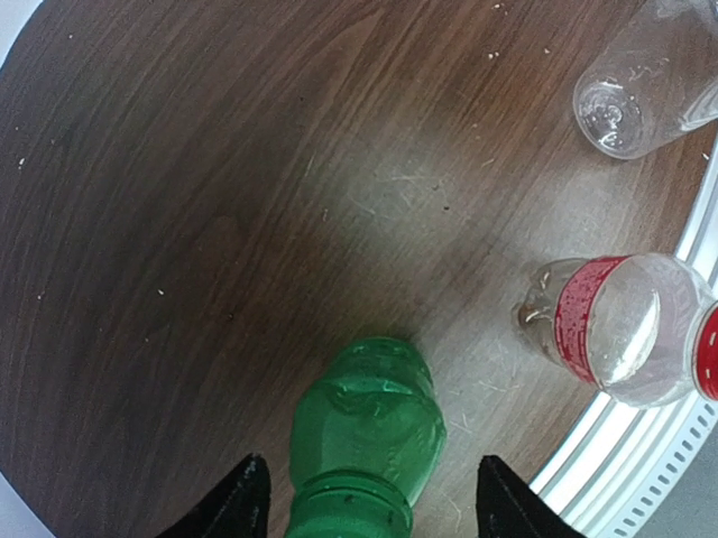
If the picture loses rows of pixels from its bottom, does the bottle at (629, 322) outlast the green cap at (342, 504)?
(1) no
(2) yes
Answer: 2
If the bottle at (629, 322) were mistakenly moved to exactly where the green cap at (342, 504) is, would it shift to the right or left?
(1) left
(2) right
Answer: 1
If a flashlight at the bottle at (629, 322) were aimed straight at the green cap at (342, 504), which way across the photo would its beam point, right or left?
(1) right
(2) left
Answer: 2
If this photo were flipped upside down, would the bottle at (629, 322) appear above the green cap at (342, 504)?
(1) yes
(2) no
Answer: 2
